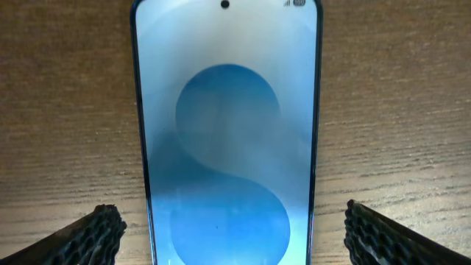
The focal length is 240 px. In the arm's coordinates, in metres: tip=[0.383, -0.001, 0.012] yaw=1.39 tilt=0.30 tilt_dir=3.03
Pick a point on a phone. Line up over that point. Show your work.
Phone: at (228, 52)
Where the gripper would land: (234, 200)
Error right in the picture ≈ -0.004 m
Error up in the picture ≈ 0.065 m
Picture right, in the arm's axes = (cos(yaw), sin(yaw)) = (cos(1.39), sin(1.39)) = (0.180, 0.984)
Picture up, in the arm's axes = (-sin(yaw), cos(yaw)) = (-0.984, 0.180)
Move = error right × picture right + error up × picture up = -0.004 × (0.180, 0.984) + 0.065 × (-0.984, 0.180) = (-0.065, 0.008) m
New position = tip + move = (0.383, -0.001) + (-0.065, 0.008) = (0.318, 0.007) m
Distance to move = √((-0.065)² + 0.008²) = 0.065 m
Lined up before moving (within 0.02 m)? 0.065 ≥ 0.02, so no
